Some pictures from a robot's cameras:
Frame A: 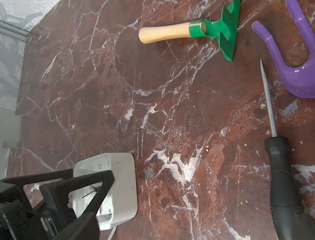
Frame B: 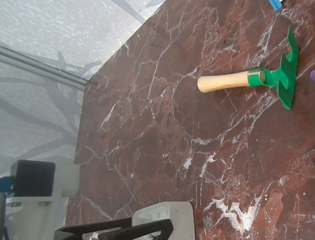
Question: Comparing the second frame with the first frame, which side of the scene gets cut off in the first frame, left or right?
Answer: left

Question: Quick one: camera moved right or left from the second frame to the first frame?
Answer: right

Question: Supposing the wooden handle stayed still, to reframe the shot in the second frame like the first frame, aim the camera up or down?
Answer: down

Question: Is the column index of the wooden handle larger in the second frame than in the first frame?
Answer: yes

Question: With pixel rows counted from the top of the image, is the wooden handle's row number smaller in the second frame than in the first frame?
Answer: no

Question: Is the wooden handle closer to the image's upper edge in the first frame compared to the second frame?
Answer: yes

